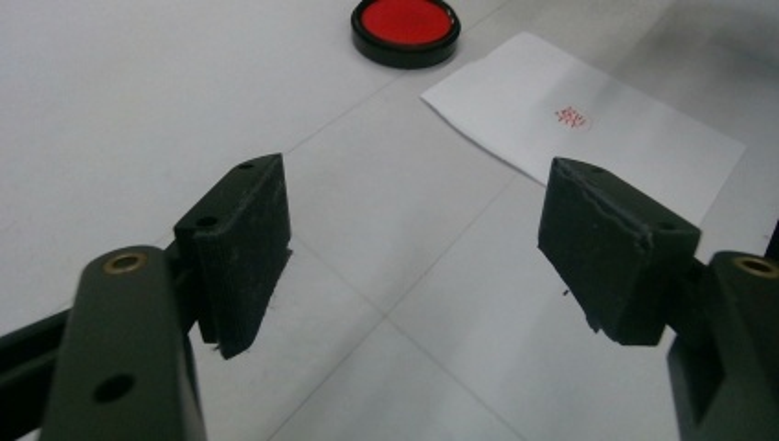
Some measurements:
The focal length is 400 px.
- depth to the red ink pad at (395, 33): 24.1 cm.
